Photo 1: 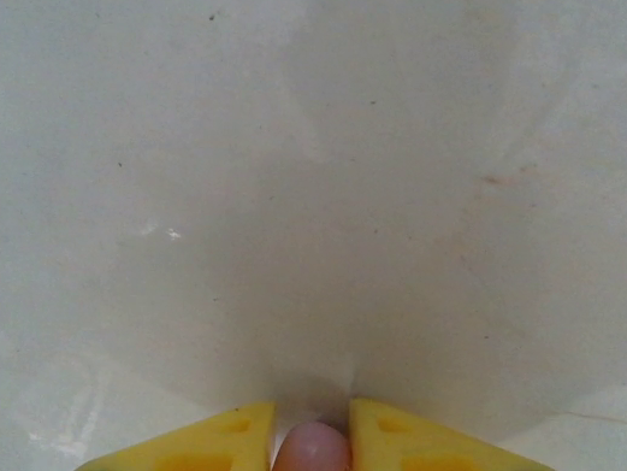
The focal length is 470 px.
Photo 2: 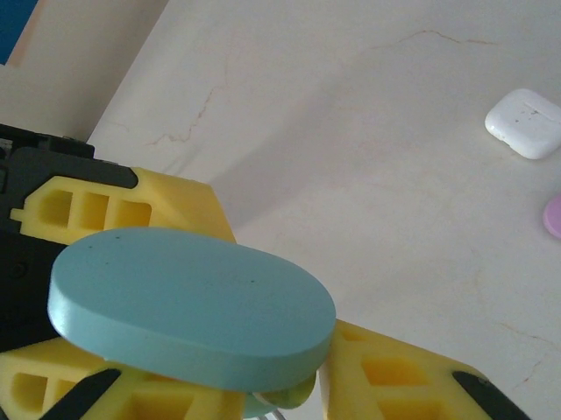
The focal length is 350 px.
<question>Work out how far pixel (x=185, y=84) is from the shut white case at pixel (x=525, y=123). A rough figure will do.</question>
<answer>roughly 0.43 metres</answer>
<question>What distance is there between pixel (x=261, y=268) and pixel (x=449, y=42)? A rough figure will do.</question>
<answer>roughly 0.36 metres</answer>
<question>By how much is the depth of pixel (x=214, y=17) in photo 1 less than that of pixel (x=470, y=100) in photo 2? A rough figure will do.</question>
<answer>0.26 metres</answer>
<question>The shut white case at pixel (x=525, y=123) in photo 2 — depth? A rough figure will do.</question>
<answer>roughly 0.28 metres</answer>
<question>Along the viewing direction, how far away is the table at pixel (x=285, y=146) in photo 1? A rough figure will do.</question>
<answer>roughly 0.07 metres</answer>
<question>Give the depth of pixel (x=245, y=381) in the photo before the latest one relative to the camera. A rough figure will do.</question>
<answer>roughly 0.09 metres</answer>
